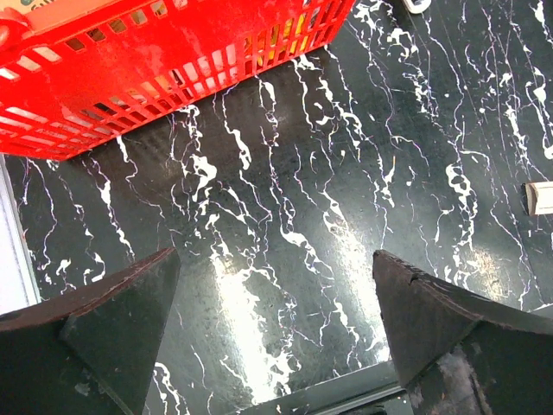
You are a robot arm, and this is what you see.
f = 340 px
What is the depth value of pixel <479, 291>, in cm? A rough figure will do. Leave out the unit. 41
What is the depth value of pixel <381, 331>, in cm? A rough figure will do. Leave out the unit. 41
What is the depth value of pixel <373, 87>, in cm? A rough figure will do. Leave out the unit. 43
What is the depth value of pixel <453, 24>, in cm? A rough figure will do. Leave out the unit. 44
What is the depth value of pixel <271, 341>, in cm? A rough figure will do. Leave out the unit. 41
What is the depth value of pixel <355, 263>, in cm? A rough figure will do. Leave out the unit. 41
